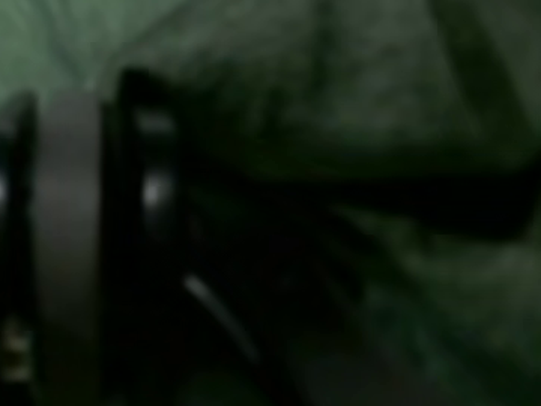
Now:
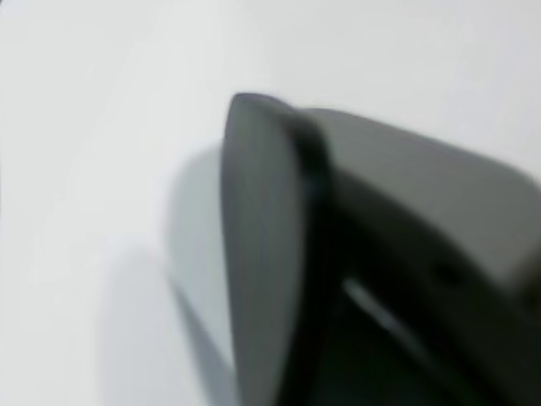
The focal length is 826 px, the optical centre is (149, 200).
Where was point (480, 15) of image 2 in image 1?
out of view
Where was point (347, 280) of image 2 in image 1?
on the gripper
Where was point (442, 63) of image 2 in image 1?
out of view
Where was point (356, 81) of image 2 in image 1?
out of view
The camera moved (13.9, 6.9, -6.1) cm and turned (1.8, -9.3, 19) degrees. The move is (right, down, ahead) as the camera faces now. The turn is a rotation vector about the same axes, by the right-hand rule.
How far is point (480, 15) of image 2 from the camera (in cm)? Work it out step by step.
In image 1: out of view, so can't triangulate
Depth ≈ 10.5 cm
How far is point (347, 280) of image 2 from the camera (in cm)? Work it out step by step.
In image 1: it moves with the camera, so can't triangulate
Depth ≈ 7.8 cm
